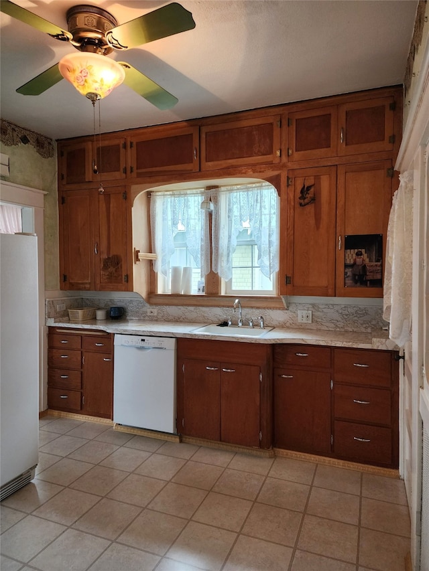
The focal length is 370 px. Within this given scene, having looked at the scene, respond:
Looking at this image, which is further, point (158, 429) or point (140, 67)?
point (158, 429)

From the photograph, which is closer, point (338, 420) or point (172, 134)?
point (338, 420)

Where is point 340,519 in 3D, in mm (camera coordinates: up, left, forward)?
(-1336, -719, 2125)

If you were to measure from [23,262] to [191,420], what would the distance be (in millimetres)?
1749

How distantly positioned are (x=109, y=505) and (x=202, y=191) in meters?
2.67

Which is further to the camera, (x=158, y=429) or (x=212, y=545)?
(x=158, y=429)

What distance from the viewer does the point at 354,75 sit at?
8.34 ft

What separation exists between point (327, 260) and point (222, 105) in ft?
4.91

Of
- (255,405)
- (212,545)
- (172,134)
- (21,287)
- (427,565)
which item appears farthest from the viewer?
(172,134)

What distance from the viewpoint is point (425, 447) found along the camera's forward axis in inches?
59.9

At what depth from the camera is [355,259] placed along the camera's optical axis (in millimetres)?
2822

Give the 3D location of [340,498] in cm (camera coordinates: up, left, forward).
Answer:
(-133, -79, 233)

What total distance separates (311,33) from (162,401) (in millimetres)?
2763

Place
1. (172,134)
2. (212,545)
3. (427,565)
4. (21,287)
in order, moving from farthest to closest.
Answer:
1. (172,134)
2. (21,287)
3. (212,545)
4. (427,565)

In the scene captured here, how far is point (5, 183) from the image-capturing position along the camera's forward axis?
3.28 metres

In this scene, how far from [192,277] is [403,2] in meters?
2.62

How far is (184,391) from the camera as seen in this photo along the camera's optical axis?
10.1ft

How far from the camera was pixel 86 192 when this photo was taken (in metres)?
3.75

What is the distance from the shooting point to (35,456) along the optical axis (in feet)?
8.26

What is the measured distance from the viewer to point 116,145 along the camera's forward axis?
3582 mm

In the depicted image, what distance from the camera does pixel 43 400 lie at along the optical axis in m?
3.70

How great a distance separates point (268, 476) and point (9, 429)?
67.8 inches

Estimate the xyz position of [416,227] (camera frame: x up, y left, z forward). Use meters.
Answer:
(0.27, -0.93, 1.72)
